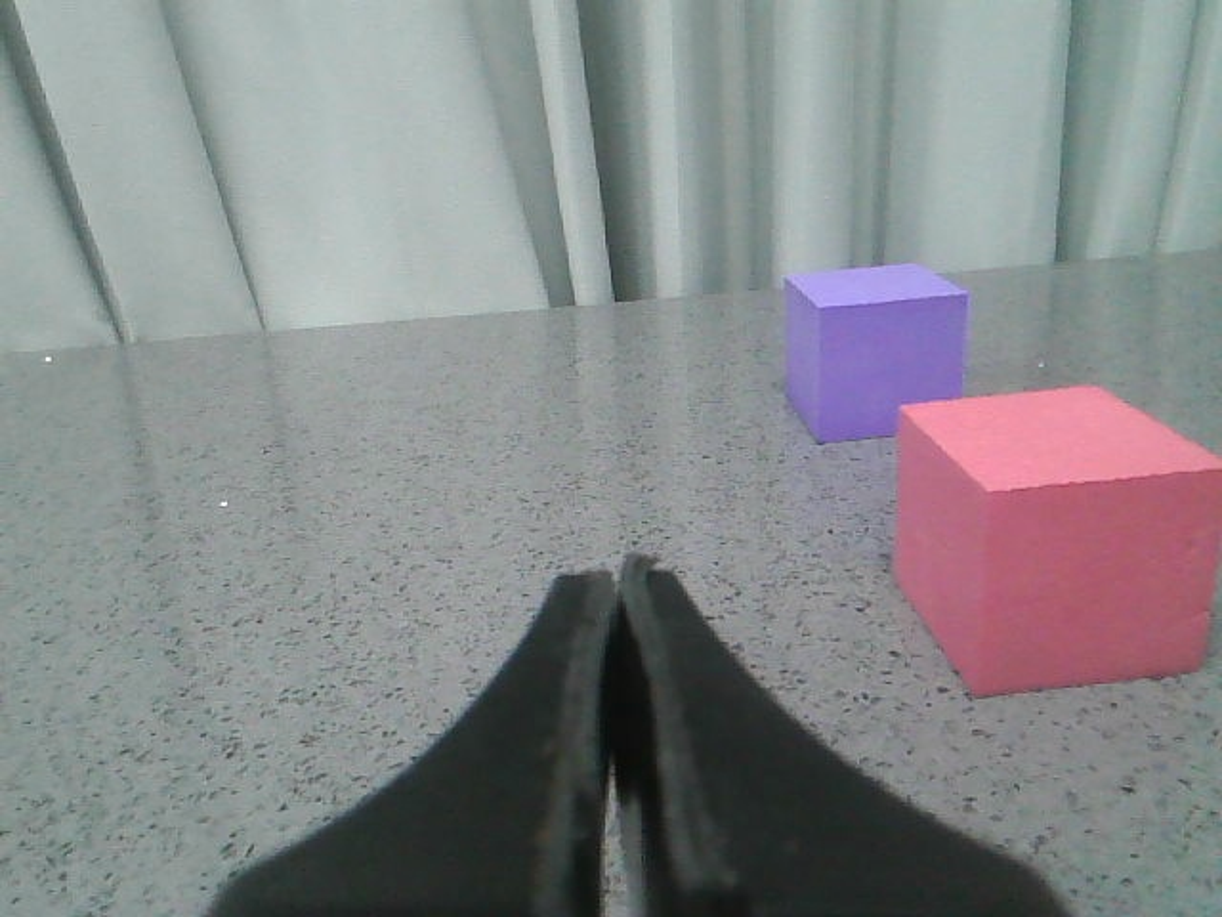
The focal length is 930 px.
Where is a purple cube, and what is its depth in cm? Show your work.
Location: (877, 348)
Edge pixels: (785, 355), (964, 351)
Size in the image = √((964 - 785)² + (355 - 351)²) = 179 px
Real size ≈ 7.9 cm
Depth = focal length · real size / size in the image = 930 · 7.9 / 179 = 41.0 cm
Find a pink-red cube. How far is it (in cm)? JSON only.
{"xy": [1054, 537], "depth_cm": 22.5}
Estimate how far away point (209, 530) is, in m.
0.37
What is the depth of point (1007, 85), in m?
0.61
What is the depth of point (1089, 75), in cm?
62.9
